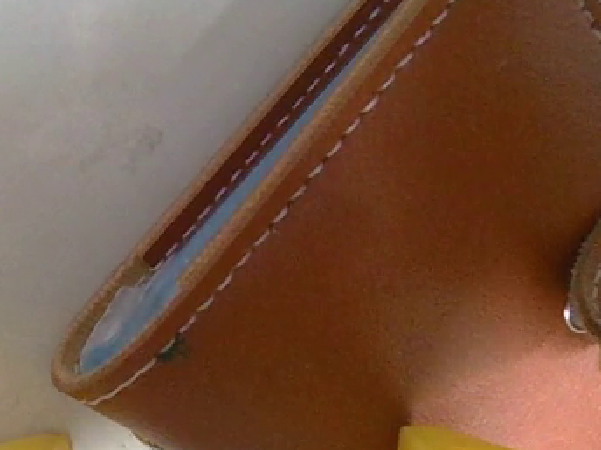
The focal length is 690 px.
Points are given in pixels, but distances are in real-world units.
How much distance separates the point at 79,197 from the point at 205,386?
0.027m

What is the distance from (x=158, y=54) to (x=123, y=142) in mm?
11

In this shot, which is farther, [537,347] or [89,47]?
[537,347]

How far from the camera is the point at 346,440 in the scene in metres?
0.087

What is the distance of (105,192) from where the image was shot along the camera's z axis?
8.1 centimetres

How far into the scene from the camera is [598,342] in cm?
9.6

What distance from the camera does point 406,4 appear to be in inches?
2.91

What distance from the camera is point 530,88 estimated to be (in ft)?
0.272

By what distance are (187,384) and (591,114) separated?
59mm

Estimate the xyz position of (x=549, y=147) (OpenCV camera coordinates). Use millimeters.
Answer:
(30, -10, 87)

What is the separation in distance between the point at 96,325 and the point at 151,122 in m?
0.025

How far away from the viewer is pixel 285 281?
0.076 meters

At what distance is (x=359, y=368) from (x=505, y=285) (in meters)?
0.022

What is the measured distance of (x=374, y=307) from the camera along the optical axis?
0.083m

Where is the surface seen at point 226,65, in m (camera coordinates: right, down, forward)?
(-0.009, -0.020, 0.083)

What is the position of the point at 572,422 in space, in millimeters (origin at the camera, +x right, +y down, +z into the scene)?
(39, 29, 106)

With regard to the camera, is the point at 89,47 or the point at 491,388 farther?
the point at 491,388

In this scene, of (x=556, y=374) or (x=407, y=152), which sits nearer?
(x=407, y=152)

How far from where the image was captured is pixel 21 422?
0.276 ft

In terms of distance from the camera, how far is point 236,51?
0.083 meters

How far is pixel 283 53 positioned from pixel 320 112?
0.016 meters
